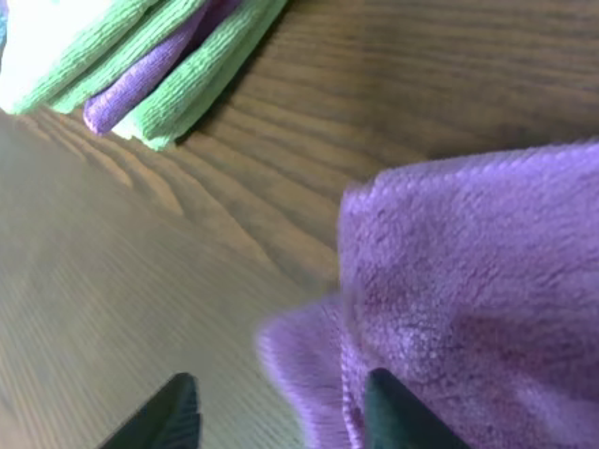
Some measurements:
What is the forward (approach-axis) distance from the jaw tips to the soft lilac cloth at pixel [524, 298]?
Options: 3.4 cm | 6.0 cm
3.4 cm
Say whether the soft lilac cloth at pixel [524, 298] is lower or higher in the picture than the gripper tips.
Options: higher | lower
higher
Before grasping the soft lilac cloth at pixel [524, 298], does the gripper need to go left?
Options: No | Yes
No
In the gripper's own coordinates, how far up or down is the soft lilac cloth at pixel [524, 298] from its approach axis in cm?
0.6 cm up.
